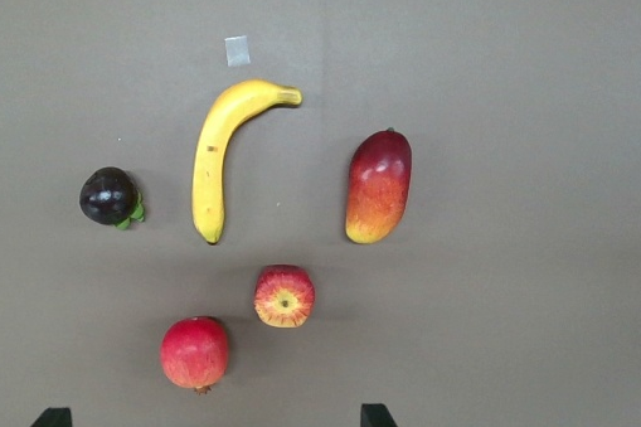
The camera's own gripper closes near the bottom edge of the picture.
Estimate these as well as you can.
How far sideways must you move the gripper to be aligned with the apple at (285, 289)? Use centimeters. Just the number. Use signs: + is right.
4.6

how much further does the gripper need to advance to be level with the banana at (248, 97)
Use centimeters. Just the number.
35.8

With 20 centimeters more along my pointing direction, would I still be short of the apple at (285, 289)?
yes

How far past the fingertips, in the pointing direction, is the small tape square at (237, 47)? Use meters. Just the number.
0.383

